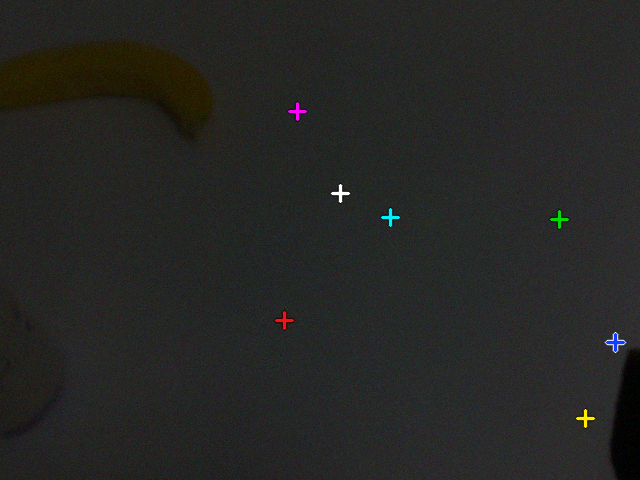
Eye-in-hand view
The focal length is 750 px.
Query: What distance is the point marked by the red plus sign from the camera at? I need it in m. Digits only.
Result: 0.421
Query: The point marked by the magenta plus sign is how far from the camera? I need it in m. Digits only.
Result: 0.514
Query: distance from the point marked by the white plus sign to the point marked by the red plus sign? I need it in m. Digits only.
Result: 0.094
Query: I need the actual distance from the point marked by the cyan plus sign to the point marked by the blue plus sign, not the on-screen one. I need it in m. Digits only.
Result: 0.145
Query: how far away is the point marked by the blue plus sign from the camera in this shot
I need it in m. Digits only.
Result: 0.397
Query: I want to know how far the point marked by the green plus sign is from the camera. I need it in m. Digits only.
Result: 0.446
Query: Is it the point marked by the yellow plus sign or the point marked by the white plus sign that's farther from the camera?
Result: point marked by the white plus sign
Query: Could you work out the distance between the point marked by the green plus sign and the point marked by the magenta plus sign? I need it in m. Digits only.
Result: 0.186
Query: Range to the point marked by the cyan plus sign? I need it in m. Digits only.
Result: 0.456
